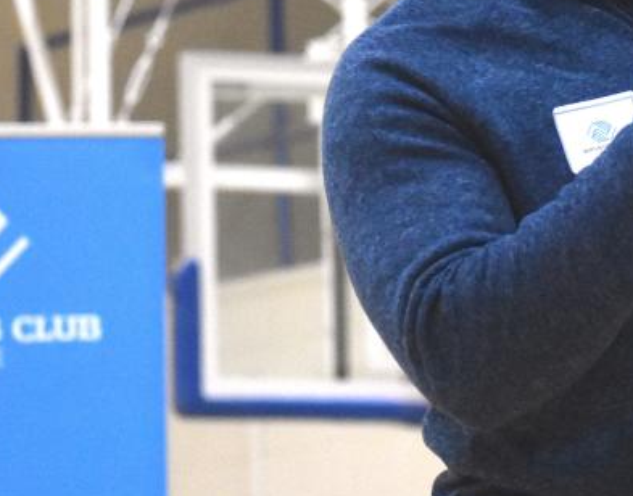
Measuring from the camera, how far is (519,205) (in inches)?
137

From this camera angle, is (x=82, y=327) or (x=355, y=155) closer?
(x=355, y=155)

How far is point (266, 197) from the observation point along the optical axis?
1306cm

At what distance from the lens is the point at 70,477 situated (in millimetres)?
10056

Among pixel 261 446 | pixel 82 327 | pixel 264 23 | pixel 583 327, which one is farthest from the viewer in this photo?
pixel 264 23

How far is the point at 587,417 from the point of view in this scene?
3354 mm

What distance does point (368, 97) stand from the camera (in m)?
3.56

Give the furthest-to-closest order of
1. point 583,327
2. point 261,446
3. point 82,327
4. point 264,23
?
point 264,23, point 261,446, point 82,327, point 583,327

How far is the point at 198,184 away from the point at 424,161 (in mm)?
9299

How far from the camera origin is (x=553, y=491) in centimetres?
338

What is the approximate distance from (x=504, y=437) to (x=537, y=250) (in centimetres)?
31

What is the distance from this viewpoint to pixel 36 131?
10.2 meters

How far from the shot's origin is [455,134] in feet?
11.5

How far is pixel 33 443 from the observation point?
33.0 feet

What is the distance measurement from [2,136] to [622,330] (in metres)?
6.98

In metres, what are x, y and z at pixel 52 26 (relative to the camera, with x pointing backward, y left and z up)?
(-23.27, 1.24, 1.04)

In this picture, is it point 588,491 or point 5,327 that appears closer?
point 588,491

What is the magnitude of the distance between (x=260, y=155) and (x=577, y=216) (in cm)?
1002

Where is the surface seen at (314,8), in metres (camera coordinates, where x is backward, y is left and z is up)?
(-24.53, 0.01, 1.18)

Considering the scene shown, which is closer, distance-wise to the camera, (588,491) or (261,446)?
(588,491)

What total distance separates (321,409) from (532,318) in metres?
9.35

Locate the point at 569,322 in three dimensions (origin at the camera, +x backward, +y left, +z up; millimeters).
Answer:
(-3126, -159, -47)

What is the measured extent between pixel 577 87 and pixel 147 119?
19.4 m
